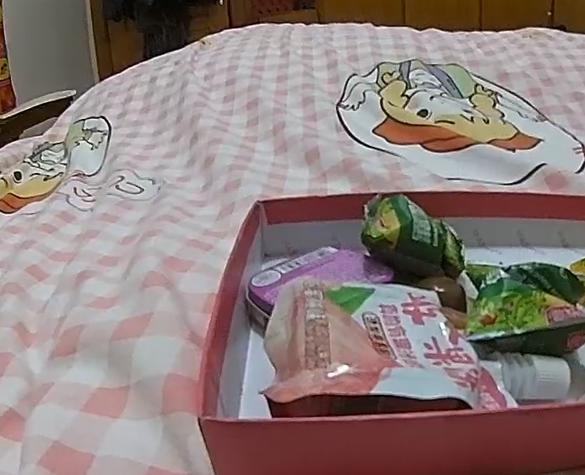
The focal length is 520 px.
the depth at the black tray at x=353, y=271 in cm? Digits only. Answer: Not in this picture
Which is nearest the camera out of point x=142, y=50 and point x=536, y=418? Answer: point x=536, y=418
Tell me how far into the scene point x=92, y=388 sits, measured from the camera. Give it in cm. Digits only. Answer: 18.6
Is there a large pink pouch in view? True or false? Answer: True
